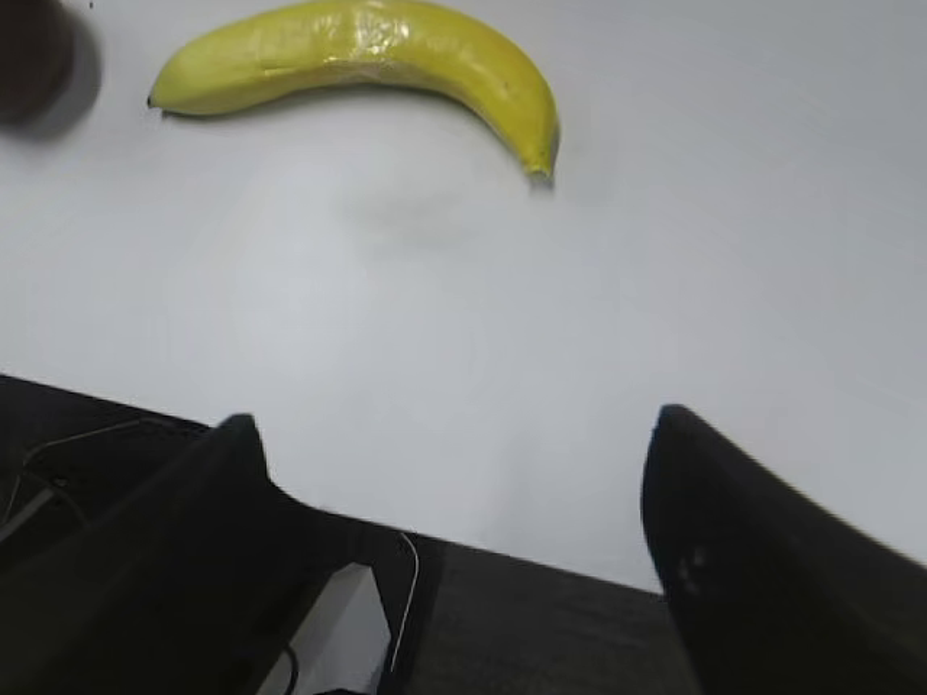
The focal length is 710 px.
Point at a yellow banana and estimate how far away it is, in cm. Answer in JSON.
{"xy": [364, 60], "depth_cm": 29.2}
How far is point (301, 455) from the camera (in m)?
0.302
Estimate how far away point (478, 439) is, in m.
0.303
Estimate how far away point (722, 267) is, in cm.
31.1
